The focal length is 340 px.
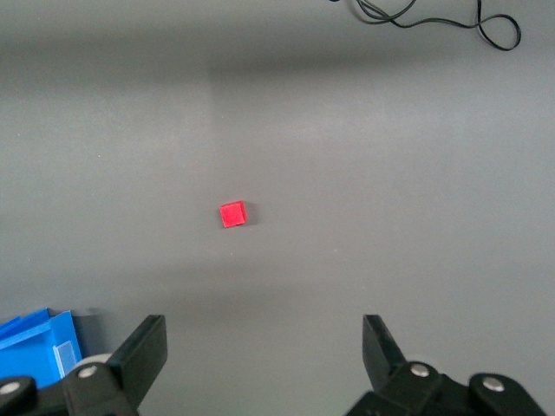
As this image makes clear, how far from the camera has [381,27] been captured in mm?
559

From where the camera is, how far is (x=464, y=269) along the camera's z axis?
0.606 metres

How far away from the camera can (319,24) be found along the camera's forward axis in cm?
56.2

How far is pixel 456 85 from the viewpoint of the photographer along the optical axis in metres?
0.567

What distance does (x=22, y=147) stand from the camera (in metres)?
0.601

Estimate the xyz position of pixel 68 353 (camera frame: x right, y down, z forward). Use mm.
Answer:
(-376, 257, 593)

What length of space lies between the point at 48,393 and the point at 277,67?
1.840 feet

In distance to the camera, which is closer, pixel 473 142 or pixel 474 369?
pixel 473 142

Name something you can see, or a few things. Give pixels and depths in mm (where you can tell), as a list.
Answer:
- red cube (232, 214): 592 mm
- loose black cable (434, 20)
- blue bin (35, 343)

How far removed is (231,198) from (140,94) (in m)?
0.242

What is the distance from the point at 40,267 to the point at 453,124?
2.615 feet

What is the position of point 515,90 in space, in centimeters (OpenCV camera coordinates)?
(40.1, -20.2, 56.5)

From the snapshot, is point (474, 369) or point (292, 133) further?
point (474, 369)

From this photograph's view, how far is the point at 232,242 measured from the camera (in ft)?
2.008

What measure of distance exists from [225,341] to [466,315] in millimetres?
451

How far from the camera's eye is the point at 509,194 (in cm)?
58.7

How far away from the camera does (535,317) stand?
61.4 cm

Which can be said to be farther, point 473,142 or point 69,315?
point 69,315
